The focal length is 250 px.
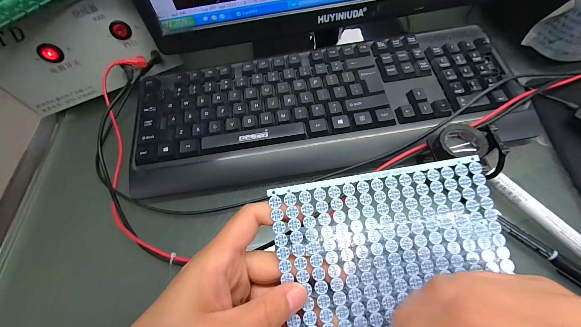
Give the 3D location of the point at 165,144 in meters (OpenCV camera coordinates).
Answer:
(-0.136, -0.021, 0.267)

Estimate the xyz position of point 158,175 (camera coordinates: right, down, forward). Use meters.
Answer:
(-0.144, 0.013, 0.267)

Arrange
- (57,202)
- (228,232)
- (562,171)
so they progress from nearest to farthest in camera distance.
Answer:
(228,232) < (562,171) < (57,202)

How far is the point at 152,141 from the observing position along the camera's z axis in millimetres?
270

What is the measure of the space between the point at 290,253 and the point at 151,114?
233mm

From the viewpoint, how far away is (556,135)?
262mm

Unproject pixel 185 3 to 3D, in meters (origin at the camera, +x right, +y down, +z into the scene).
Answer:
(-0.222, -0.337, 0.518)

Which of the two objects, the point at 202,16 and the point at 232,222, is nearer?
the point at 232,222

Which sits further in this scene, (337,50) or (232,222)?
(337,50)

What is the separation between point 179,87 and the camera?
29.7cm

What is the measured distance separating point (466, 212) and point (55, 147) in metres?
0.47

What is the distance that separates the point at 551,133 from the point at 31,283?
23.04 inches

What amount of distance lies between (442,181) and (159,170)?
0.27 meters

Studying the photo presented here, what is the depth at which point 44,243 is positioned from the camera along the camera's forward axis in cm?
28.5

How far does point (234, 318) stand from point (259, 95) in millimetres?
222

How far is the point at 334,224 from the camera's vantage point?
165 mm

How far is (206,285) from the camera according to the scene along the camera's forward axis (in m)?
0.14

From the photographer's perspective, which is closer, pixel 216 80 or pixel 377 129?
pixel 377 129

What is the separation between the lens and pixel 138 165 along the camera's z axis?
0.27 metres

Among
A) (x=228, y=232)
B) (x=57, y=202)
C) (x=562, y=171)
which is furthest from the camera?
(x=57, y=202)

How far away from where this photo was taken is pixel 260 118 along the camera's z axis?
271 millimetres

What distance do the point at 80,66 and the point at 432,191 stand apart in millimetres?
414

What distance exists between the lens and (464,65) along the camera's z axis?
0.28m
